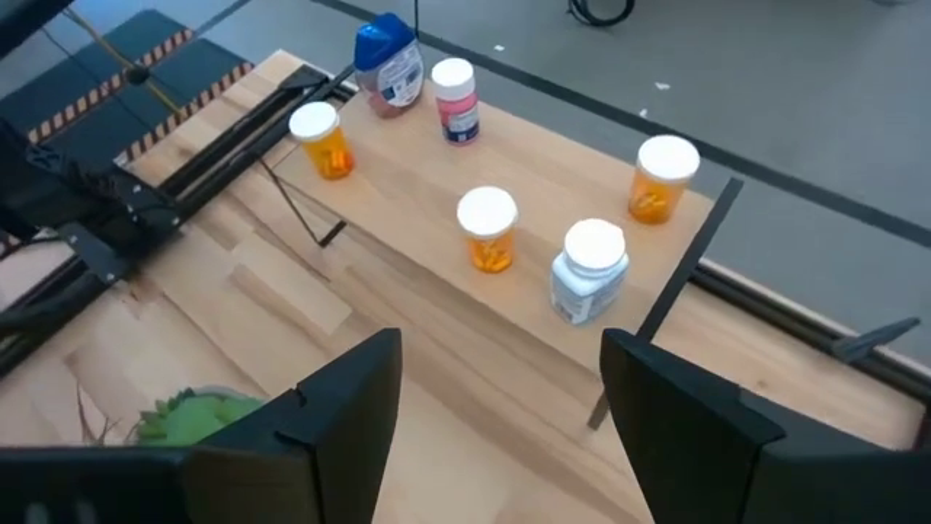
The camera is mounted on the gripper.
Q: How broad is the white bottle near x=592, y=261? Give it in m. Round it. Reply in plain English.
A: The breadth of the white bottle near x=592, y=261 is about 0.05 m.
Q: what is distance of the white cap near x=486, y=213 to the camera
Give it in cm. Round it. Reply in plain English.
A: Seen from the camera, the white cap near x=486, y=213 lies at a depth of 36 cm.
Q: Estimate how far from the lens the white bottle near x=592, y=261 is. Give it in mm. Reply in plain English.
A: The camera is separated from the white bottle near x=592, y=261 by 310 mm.
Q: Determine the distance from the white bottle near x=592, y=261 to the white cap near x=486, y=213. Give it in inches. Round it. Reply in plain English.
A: The distance from the white bottle near x=592, y=261 to the white cap near x=486, y=213 is 4 in.
